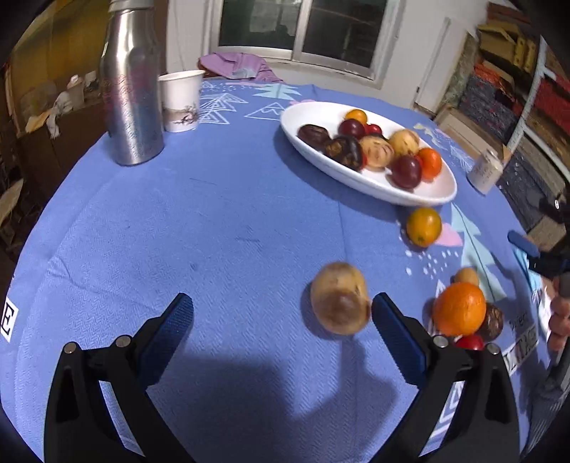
Compare the depth of point (409, 379) and the white oval plate located at (360, 180). Which is farther?
white oval plate located at (360, 180)
What's the range from the camera to the yellow-orange fruit located at (424, 226) (centimeters)? Digits only.
16.8
Which sits further from the lens, the tan fruit located at (340, 303) or the paper cup located at (180, 100)?
paper cup
how far behind point (445, 227), depth-wise, is the purple cloth located at (239, 66) (centimeters)? Digits only.
59.6
